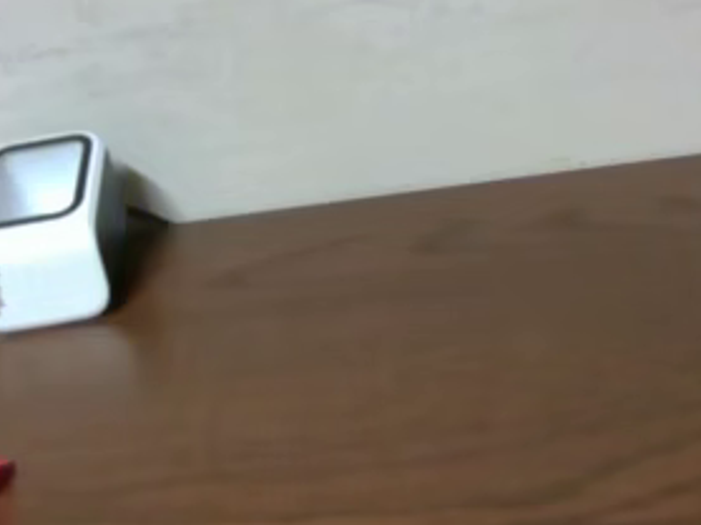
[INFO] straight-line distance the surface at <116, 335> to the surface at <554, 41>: 34.6 centimetres
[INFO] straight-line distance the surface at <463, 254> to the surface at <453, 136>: 11.7 centimetres
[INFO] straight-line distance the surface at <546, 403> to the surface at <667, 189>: 24.0 centimetres
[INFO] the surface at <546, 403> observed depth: 37.1 centimetres
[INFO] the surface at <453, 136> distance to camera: 59.3 centimetres
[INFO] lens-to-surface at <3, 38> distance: 57.8 centimetres
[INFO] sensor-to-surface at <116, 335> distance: 49.9 centimetres
